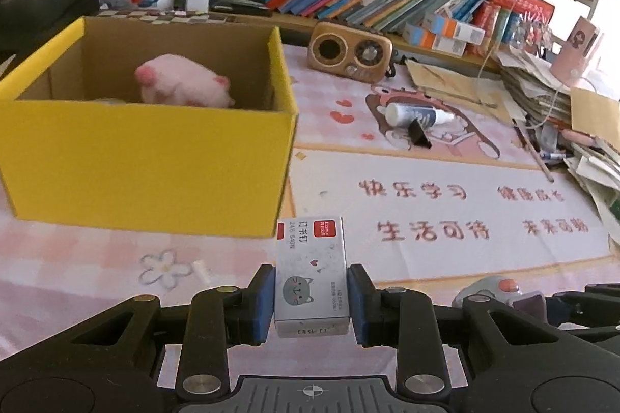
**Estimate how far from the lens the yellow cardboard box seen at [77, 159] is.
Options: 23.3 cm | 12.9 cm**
23.3 cm

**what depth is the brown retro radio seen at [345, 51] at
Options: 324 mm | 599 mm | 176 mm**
599 mm

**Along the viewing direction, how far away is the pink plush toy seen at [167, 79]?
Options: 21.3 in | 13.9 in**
13.9 in

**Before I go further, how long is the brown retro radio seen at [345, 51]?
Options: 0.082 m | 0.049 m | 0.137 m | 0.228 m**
0.137 m

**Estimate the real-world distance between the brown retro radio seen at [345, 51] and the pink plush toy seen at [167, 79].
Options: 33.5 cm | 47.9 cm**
33.5 cm

